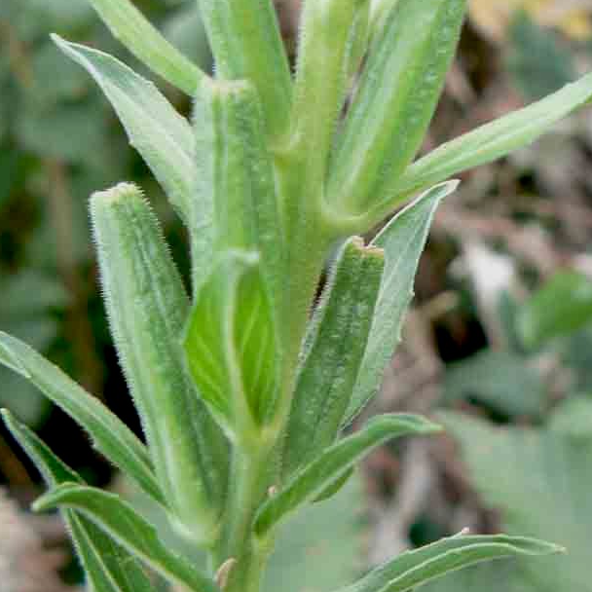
Based on this photo, what's the distance between the ribbed capsule near <160, 356> and the leaf with serrated edge near <533, 121>? A rough figure will do. Don't use digits.
Four centimetres

If you measured the ribbed capsule near <160, 356> with a tape, what would you get along its longest side? A rough figure will do. Don't use digits.
Three centimetres

